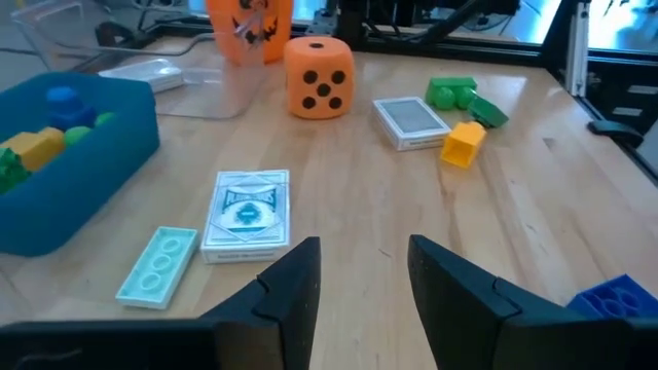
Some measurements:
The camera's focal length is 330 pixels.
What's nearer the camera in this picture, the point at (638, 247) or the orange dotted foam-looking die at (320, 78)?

Should be the point at (638, 247).

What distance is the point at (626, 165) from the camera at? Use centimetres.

The point at (626, 165) sits about 37.6 cm away.

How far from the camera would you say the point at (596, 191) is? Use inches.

Somewhere near 13.4 in.

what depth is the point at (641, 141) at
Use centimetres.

41.7 cm, roughly.

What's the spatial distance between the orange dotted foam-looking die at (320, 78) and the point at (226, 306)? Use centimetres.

I'd say 35.6 cm.

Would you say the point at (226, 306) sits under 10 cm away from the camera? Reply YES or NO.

YES

